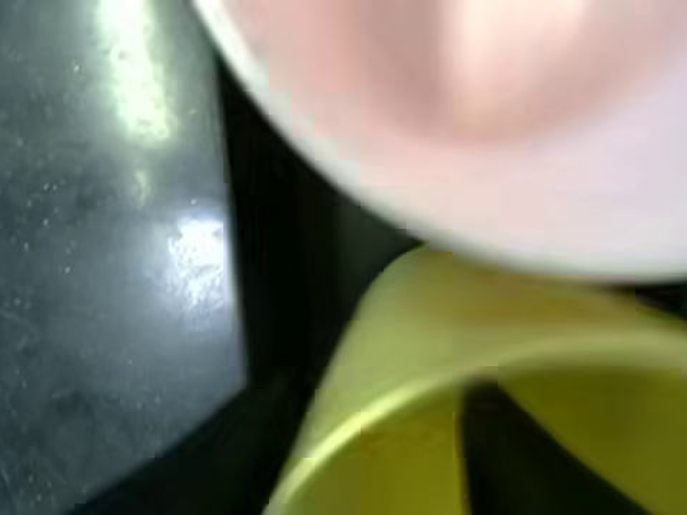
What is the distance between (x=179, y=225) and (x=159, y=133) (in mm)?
24

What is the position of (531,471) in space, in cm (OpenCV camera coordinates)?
(2.5, 2.9, 6.1)

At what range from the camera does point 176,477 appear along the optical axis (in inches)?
2.58

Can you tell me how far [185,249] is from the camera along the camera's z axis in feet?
0.424

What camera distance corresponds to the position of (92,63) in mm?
116

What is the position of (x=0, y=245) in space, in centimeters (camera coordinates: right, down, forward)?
(-9.3, -0.3, 12.6)

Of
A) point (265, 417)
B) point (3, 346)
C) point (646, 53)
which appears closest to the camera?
point (265, 417)

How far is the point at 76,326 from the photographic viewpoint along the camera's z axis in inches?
5.24

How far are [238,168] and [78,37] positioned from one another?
4.9 cm

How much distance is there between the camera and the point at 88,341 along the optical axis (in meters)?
0.135

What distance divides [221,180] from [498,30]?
8.1cm

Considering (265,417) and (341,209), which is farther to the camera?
(341,209)

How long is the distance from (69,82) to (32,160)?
0.023 metres

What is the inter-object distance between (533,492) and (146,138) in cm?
11.6

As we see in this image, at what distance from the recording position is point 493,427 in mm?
73

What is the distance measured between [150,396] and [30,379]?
0.114 ft

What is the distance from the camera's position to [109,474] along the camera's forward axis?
146mm

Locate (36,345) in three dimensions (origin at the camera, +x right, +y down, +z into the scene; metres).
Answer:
(-0.089, 0.025, 0.134)

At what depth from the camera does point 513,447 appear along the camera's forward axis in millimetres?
67

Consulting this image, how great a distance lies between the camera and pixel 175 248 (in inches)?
5.08

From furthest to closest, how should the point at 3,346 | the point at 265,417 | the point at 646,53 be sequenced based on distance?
the point at 3,346
the point at 646,53
the point at 265,417

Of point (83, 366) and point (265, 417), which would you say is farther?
point (83, 366)
